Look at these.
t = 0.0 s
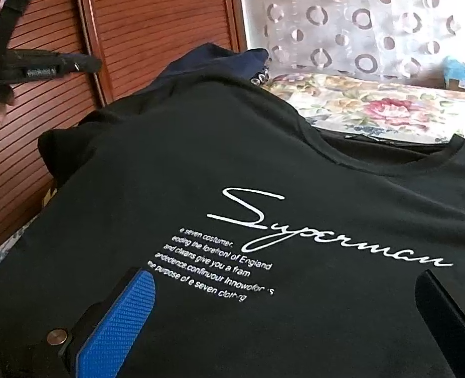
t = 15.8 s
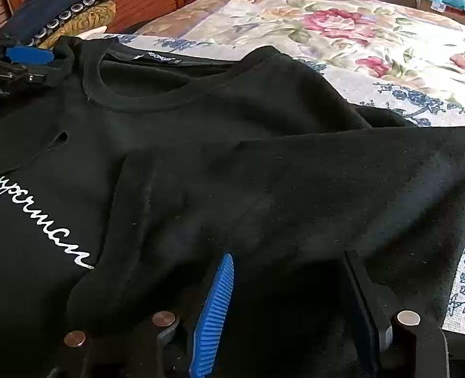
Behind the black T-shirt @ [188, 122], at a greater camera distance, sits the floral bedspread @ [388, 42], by 60 centimetres.
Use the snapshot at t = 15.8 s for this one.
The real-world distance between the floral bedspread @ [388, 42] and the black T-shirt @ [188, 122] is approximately 88 centimetres.
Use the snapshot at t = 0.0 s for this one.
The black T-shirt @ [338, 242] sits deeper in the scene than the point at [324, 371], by 9 centimetres.
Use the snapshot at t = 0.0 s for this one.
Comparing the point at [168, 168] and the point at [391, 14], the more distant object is the point at [391, 14].
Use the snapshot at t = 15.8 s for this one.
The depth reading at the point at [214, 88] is 21 centimetres.
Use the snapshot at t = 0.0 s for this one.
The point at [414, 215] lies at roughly 25 centimetres from the camera.
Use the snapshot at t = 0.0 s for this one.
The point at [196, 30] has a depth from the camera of 110 centimetres.
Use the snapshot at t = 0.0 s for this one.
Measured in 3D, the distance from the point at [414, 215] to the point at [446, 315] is 20 centimetres.
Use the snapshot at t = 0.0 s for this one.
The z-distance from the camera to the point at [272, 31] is 212 centimetres.
